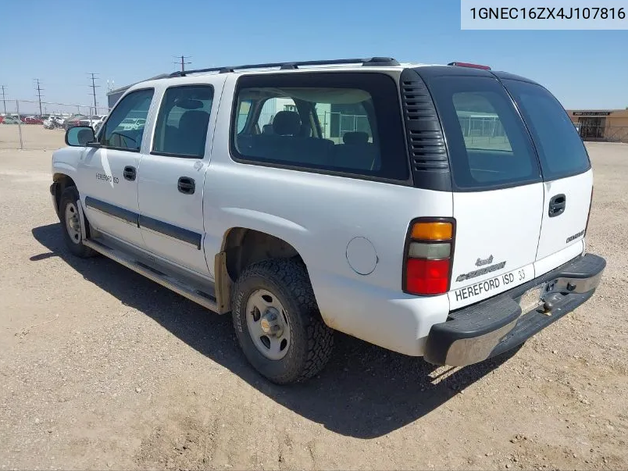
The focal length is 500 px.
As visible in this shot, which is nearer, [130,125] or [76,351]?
[76,351]

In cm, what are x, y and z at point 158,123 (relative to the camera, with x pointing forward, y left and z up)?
(423, 132, 95)

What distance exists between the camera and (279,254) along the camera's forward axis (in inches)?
139

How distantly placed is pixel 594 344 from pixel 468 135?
7.39ft

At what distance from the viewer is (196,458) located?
8.76 ft

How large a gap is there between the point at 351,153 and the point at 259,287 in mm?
1065

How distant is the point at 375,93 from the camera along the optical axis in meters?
2.71

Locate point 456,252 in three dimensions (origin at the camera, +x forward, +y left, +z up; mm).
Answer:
(2506, -714, -86)

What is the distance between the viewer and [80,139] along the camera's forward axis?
4990 mm

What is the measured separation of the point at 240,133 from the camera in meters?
3.50

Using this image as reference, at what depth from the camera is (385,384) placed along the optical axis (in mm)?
3411

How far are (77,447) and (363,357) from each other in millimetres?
1966

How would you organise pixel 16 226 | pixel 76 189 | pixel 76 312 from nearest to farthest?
1. pixel 76 312
2. pixel 76 189
3. pixel 16 226

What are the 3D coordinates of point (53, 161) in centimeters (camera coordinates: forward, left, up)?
(578, 301, 86)

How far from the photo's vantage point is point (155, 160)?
4071 millimetres

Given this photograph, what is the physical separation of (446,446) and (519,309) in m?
0.86

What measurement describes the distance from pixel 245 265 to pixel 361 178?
54.8 inches

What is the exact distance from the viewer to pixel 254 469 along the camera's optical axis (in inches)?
102

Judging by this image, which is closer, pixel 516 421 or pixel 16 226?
pixel 516 421

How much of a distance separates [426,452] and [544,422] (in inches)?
32.1

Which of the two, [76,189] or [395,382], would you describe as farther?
[76,189]

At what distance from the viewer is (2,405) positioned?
3068mm

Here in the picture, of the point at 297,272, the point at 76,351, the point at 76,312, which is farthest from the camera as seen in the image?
the point at 76,312
